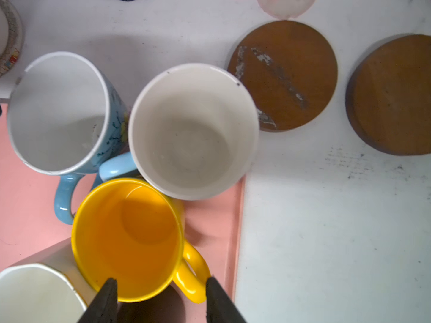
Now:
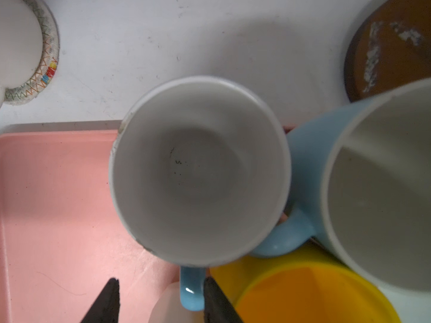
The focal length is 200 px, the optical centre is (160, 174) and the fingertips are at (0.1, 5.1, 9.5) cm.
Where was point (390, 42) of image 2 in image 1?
[251, 61]
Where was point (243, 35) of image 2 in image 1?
[157, 47]
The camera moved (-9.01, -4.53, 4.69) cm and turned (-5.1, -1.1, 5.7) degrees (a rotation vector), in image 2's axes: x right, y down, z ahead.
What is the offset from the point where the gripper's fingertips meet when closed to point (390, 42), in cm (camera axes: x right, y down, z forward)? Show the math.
Match in image 1: (251, 61)
Lens distortion: small
With the camera's turn undone = (251, 61) rotated by (5.1, 1.1, -5.7) degrees = (248, 26)
Parallax in x = 248 - 390 = -142 px
Pixels from centre = 248 - 160 = 88 px
Depth = (focal length * move right - pixels from centre * move ahead) / parallax = (200 * (-9.01) - 88 * 4.69) / (-142) = (-1802 - 412.72) / (-142) = -2214.72 / (-142) = 15.6 cm
Right of the camera: about 18.0 cm
Down from the camera: about -9.6 cm
From the fingertips = (right, down, depth) - fingertips = (18.0, -9.6, 15.6) - (0.1, 5.1, 9.5) = (17.9, -14.7, 6.1) cm
Between the fingers? no
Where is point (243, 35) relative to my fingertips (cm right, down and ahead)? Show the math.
Match in image 1: (157, 47)
Lens distortion: small
With the camera's turn undone = (157, 47) rotated by (5.1, 1.1, -5.7) degrees = (146, 21)
Parallax in x = 146 - 243 = -97 px
Pixels from centre = 146 - 160 = -14 px
Depth = (focal length * move right - pixels from centre * move ahead) / parallax = (200 * (-9.01) - (-14) * 4.69) / (-97) = (-1802 - (-65.66)) / (-97) = -1736.34 / (-97) = 17.9 cm
Right of the camera: about 7.4 cm
Down from the camera: about -11.6 cm
From the fingertips = (right, down, depth) - fingertips = (7.4, -11.6, 17.9) - (0.1, 5.1, 9.5) = (7.3, -16.7, 8.4) cm
Between the fingers? no
